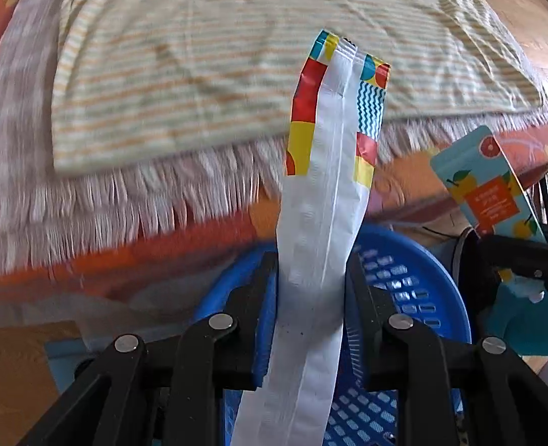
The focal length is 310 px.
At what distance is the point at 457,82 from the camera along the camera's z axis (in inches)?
9.38

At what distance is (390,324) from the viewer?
7.7cm

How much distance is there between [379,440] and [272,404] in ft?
0.79

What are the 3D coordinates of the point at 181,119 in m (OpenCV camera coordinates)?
(-0.061, -0.064, 0.186)

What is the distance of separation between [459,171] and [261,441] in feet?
0.50

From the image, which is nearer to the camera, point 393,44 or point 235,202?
point 235,202

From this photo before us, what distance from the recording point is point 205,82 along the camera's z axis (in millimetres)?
191

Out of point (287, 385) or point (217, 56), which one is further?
point (217, 56)

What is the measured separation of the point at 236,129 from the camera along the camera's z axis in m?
0.19

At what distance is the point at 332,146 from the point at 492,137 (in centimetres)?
8.1

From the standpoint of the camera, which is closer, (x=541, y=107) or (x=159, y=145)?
(x=159, y=145)

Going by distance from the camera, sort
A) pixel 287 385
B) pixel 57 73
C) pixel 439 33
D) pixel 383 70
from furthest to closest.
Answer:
1. pixel 439 33
2. pixel 57 73
3. pixel 383 70
4. pixel 287 385

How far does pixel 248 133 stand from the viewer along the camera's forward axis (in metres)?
0.19

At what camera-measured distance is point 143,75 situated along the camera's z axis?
18.5 cm

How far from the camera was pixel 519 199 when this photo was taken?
4.65 inches

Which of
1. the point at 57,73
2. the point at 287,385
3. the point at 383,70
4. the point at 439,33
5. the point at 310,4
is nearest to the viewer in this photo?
the point at 287,385

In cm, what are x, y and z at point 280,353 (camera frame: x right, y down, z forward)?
(0.1, 4.9, 11.0)

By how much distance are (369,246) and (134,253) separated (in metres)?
0.20

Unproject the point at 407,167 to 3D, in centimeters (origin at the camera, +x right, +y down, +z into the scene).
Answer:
(9.8, -4.0, 21.3)

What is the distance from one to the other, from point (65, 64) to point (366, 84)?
0.21 metres

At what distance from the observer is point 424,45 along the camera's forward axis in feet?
0.78

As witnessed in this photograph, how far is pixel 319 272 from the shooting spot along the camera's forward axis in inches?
4.24
